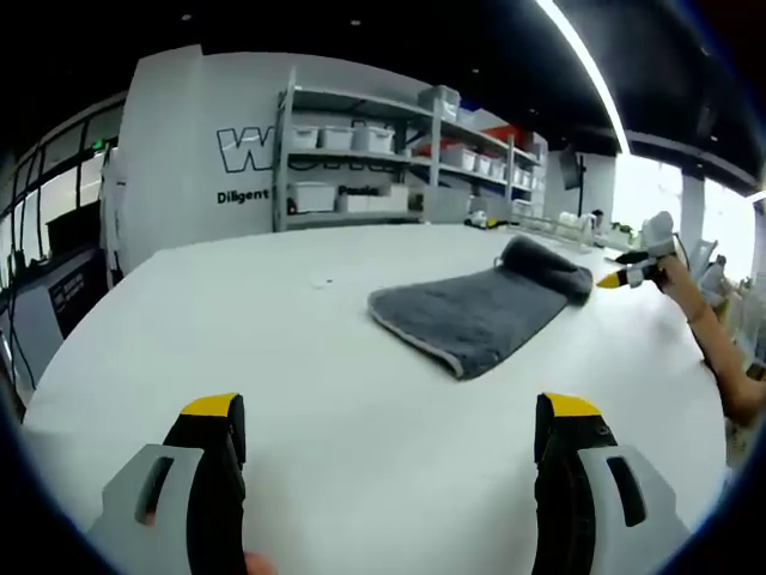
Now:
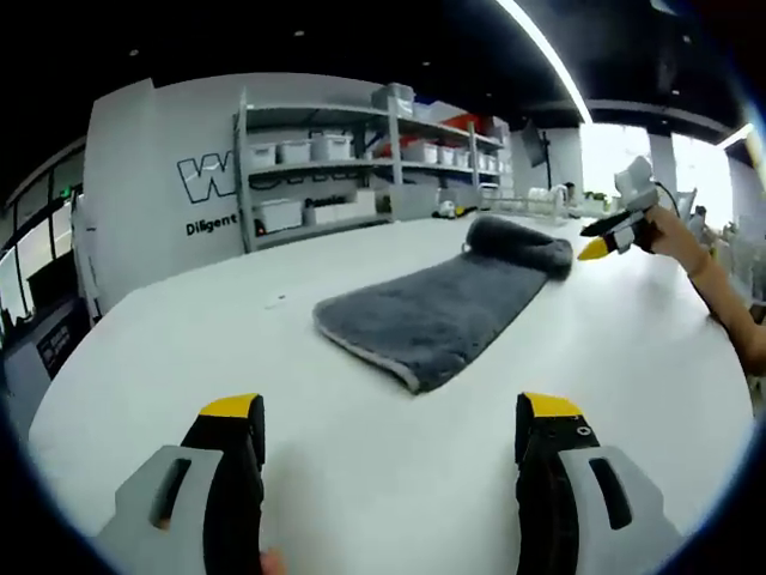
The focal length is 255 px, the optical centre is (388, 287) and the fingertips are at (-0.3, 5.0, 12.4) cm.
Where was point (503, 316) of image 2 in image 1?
[529, 328]
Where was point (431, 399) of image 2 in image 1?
[468, 388]
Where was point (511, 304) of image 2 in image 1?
[536, 319]
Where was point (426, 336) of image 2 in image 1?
[468, 336]
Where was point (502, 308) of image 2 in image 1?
[528, 321]
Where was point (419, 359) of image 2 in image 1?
[465, 352]
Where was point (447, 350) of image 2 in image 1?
[486, 349]
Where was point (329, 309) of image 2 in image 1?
[382, 299]
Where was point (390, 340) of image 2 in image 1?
[441, 335]
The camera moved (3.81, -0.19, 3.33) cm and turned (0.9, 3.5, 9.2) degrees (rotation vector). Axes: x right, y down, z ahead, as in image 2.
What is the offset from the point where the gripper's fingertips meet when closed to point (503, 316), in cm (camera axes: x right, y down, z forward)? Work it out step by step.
In image 1: (529, 328)
Lens distortion: too large to triangulate
Depth ≈ 22.8 cm
Right of the camera ≈ 11.1 cm
Down from the camera ≈ 2.9 cm
Offset = (right, down, depth) - fingertips = (11.1, 2.9, 22.8) - (-0.3, 5.0, 12.4) = (11.4, -2.1, 10.4) cm
Would closing now pinch that exact spot? no
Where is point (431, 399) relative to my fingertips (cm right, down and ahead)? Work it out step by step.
In image 1: (468, 388)
Lens distortion: too large to triangulate
Depth ≈ 15.1 cm
Right of the camera ≈ 2.8 cm
Down from the camera ≈ 7.2 cm
Offset = (right, down, depth) - fingertips = (2.8, 7.2, 15.1) - (-0.3, 5.0, 12.4) = (3.1, 2.2, 2.7) cm
Would closing now pinch that exact spot? no
